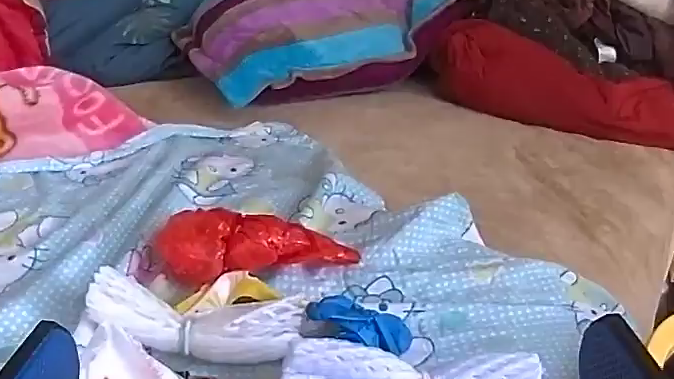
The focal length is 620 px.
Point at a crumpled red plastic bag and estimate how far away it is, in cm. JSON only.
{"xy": [252, 238], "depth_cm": 43.1}
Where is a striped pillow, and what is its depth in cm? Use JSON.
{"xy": [314, 31], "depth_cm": 91.3}
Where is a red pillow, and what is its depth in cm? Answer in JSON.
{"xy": [582, 88], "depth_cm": 92.4}
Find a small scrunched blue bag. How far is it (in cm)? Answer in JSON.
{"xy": [360, 322], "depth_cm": 36.9}
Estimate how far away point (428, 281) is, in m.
0.47
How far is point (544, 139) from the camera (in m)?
0.89
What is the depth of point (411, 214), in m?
0.52
